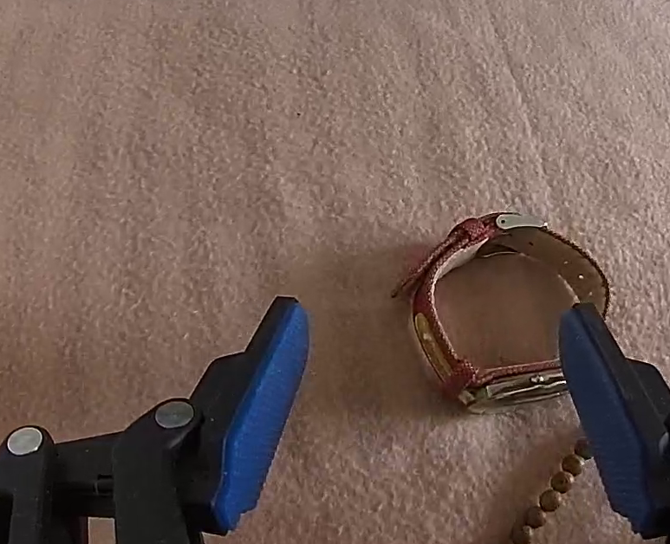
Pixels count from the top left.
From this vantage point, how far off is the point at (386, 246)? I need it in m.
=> The point at (386, 246) sits about 0.164 m away.
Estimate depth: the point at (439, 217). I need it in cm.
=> Roughly 16.9 cm from the viewpoint.
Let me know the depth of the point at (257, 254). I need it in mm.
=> About 160 mm.
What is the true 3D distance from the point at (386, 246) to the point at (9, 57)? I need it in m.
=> It comes to 0.172 m.
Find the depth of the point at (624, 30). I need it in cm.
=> 21.7 cm from the camera.
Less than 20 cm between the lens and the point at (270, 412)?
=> Yes.
